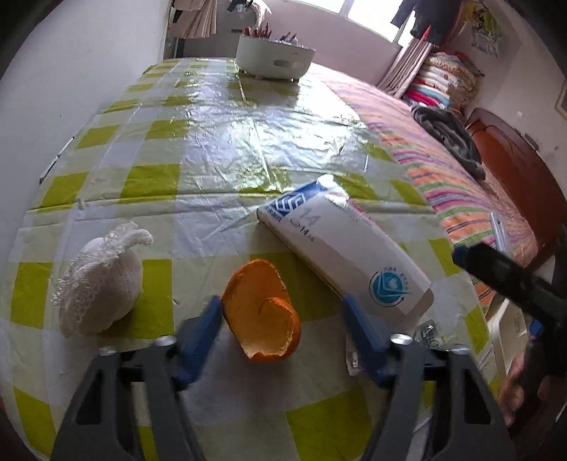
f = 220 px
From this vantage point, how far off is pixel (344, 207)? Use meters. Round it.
0.15 meters, roughly.
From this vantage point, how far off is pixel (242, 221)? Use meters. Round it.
0.17 meters, roughly.
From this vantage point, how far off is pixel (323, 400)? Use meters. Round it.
0.11 meters, roughly.
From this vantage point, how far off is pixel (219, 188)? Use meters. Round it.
0.19 meters, roughly.
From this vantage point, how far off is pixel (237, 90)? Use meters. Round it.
0.36 meters, roughly.
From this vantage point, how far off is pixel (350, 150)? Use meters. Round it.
0.31 meters, roughly.
